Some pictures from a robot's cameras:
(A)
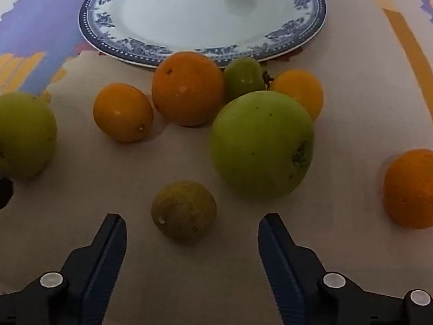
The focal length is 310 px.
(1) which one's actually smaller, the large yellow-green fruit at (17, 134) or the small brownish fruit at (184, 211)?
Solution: small brownish fruit
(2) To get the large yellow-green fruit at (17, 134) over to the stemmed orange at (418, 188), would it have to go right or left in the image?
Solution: right
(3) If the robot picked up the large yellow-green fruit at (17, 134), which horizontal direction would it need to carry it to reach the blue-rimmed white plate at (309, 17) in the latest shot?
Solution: right
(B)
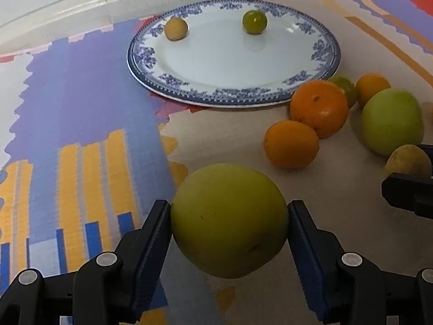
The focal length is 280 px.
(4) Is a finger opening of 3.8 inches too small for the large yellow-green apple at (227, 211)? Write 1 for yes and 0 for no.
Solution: 0
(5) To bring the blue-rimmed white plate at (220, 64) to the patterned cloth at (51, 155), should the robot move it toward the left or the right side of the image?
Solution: left
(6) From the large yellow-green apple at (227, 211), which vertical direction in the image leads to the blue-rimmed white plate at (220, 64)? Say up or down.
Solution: up
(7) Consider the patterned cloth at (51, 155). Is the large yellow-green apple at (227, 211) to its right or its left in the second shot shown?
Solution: right
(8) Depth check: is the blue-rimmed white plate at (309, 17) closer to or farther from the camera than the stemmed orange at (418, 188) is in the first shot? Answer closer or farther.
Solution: farther
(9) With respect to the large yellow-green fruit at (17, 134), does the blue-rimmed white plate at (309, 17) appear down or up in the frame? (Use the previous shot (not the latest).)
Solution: up
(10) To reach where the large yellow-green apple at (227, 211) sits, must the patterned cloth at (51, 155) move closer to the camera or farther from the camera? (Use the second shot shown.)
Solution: closer
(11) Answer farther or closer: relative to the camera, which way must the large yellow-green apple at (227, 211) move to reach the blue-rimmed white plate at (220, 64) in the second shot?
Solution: farther
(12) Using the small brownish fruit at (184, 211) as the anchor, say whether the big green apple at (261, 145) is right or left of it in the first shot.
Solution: right
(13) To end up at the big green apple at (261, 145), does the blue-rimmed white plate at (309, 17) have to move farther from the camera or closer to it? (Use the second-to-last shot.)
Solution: closer
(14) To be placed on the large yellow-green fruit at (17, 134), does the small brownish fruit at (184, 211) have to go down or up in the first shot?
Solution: up
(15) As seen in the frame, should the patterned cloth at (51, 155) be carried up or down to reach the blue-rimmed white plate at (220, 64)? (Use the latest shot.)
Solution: up
